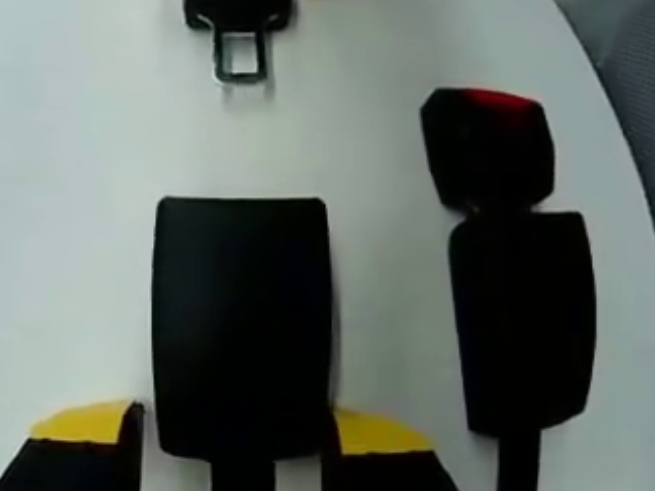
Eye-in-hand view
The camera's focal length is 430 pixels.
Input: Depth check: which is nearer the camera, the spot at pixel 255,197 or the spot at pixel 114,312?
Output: The spot at pixel 114,312.
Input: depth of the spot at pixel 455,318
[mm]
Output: 149 mm.
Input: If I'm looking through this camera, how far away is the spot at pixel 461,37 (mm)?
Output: 204 mm.
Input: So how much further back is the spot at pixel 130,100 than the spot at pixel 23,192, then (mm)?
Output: 21 mm.
